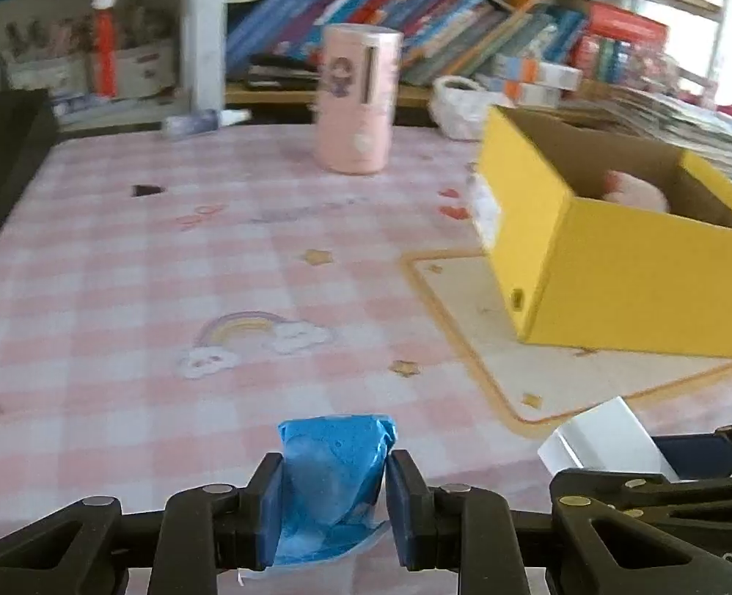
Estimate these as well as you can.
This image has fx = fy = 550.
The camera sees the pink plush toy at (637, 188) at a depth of 49 cm.
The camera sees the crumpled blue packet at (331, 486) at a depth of 13 cm.
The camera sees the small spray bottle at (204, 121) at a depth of 67 cm.
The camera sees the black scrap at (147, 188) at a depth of 53 cm.
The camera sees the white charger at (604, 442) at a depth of 19 cm.
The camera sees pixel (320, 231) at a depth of 50 cm.
